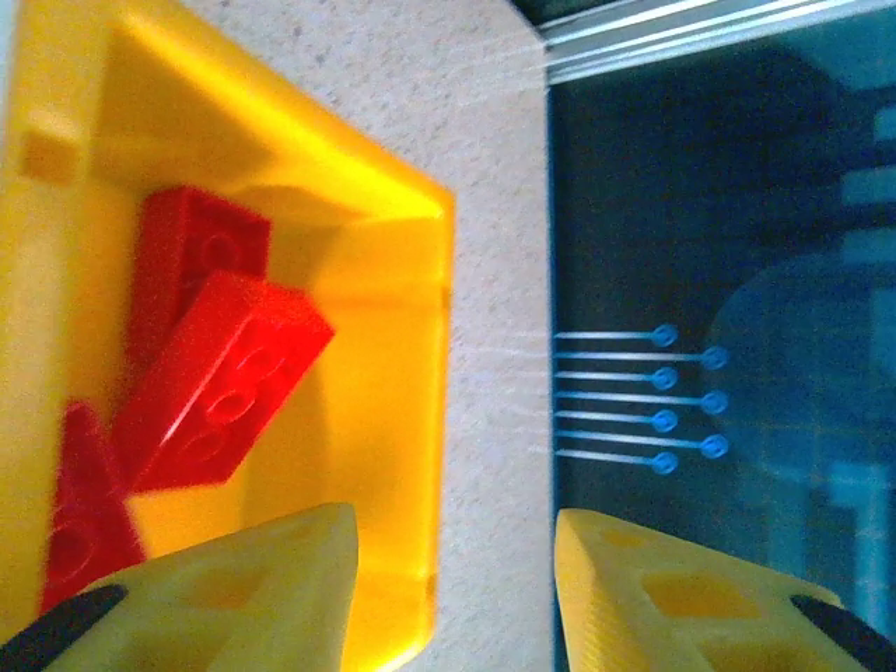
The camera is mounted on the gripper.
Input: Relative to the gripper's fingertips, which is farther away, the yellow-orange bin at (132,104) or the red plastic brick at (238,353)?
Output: The yellow-orange bin
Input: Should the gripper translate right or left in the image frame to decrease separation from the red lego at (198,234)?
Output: Left
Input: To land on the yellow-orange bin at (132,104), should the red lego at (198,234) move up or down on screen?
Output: Up
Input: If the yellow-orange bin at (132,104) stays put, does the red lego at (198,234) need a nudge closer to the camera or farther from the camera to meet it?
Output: Closer
